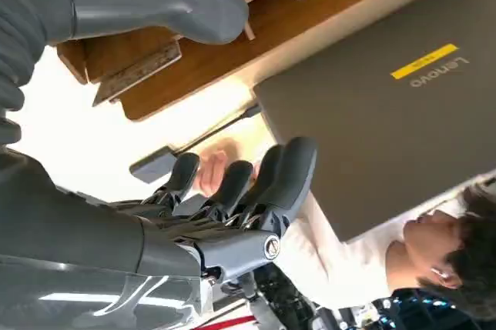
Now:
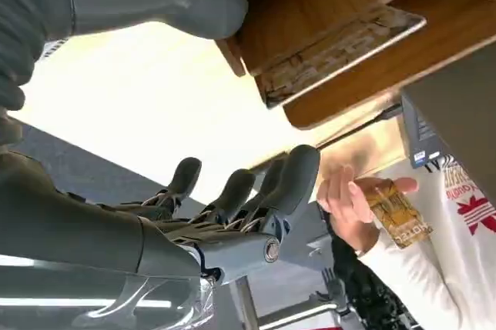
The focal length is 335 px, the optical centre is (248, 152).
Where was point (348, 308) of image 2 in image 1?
[256, 294]
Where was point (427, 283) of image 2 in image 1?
[305, 252]
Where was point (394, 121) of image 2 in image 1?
[259, 117]
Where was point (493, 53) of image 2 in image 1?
[316, 65]
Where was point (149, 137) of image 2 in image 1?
[29, 134]
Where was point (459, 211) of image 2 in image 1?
hidden
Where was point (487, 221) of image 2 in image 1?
hidden
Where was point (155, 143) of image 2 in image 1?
[36, 140]
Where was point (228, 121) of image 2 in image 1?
[107, 119]
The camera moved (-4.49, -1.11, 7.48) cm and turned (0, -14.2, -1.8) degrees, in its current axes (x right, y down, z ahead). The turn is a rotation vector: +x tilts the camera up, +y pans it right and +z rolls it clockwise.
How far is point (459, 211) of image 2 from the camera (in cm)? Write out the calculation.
In image 1: hidden, so can't triangulate
Estimated depth ≈ 74.1 cm
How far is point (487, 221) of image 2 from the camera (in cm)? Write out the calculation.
In image 1: hidden, so can't triangulate
Estimated depth ≈ 73.0 cm
